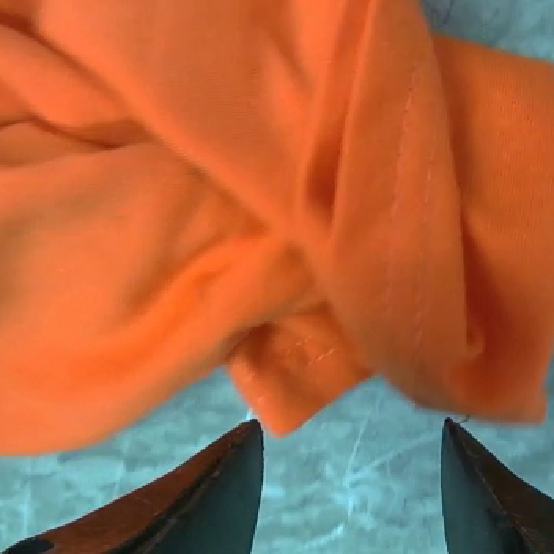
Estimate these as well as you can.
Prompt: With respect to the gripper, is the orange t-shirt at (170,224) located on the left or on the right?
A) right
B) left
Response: B

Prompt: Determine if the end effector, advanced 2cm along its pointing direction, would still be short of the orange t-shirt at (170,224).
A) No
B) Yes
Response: B

